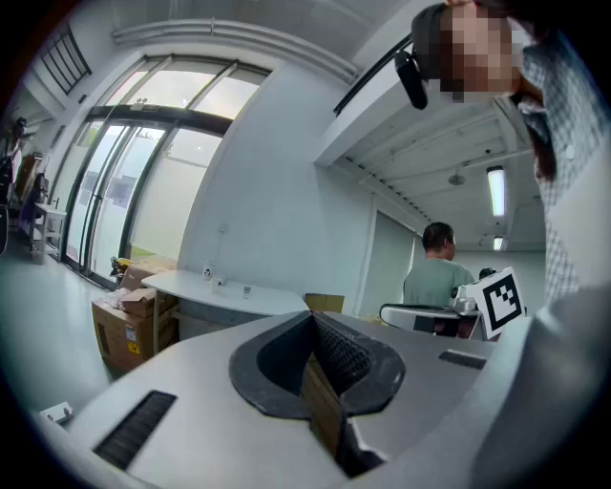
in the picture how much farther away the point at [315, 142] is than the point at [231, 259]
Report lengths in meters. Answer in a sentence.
I'd say 0.40 metres.

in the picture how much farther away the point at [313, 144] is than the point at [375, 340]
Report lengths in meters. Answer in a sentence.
I'd say 1.68 metres.

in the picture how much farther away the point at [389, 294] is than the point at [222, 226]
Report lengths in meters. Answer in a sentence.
I'd say 1.23 metres.

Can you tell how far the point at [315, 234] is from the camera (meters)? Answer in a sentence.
The depth is 1.74 metres.

